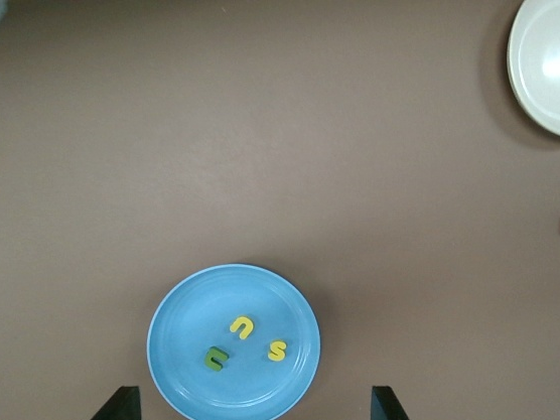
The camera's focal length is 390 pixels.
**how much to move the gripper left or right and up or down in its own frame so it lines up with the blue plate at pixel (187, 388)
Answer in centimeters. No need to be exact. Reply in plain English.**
The alignment correction needed for the blue plate at pixel (187, 388) in the gripper frame is 10 centimeters left and 13 centimeters down.

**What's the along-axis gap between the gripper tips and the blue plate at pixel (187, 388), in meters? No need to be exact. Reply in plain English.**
Measured along the approach axis, the fingertips are short of the blue plate at pixel (187, 388) by 0.29 meters.

